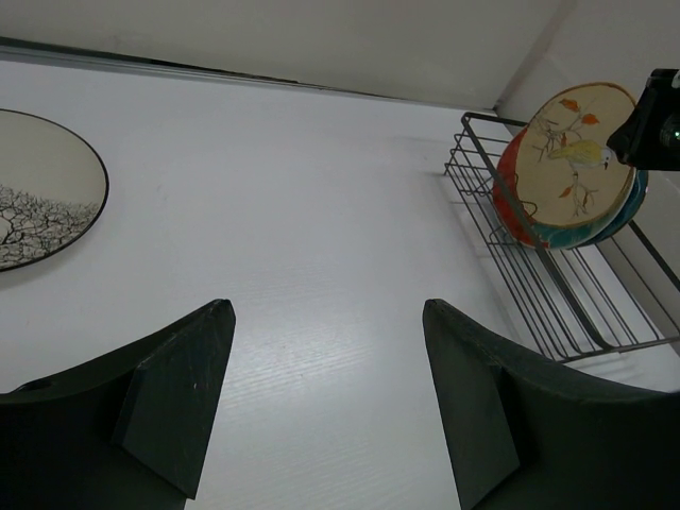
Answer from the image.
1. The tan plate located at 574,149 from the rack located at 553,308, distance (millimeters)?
Looks like 228 millimeters.
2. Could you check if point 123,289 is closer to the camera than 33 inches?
yes
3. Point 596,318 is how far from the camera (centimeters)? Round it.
Roughly 66 centimeters from the viewpoint.
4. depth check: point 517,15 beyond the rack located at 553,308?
yes
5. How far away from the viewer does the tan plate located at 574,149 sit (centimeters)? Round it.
About 58 centimeters.
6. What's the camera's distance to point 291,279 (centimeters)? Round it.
It's about 48 centimeters away.
